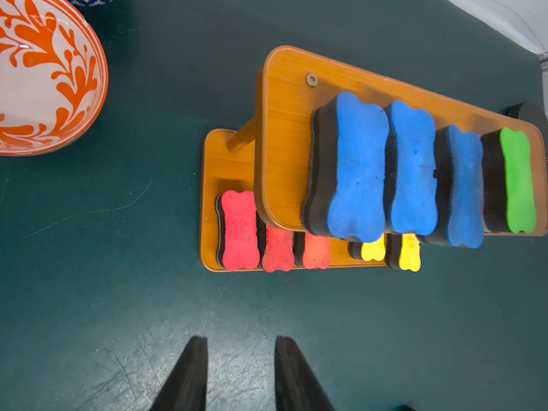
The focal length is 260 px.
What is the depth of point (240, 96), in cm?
29.0
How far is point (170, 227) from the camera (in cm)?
25.2
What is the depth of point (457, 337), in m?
0.40
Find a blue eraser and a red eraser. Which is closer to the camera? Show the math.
Blue eraser: pixel (411, 183), depth ~ 14.5 cm
Red eraser: pixel (237, 256), depth ~ 24.5 cm
Compare the depths: 14.5 < 24.5
Closer to the camera: blue eraser
